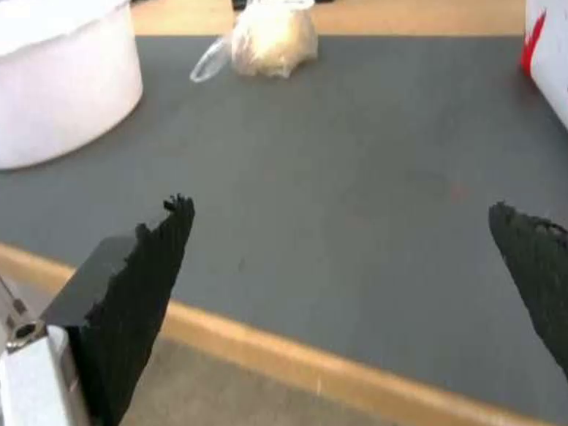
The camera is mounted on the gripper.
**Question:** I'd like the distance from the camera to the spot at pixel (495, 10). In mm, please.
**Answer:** The depth is 487 millimeters.

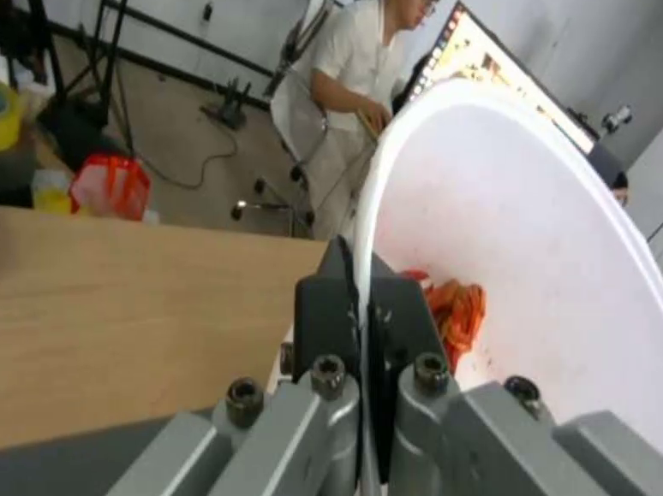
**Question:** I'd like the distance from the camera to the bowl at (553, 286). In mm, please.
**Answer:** The depth is 225 millimeters.

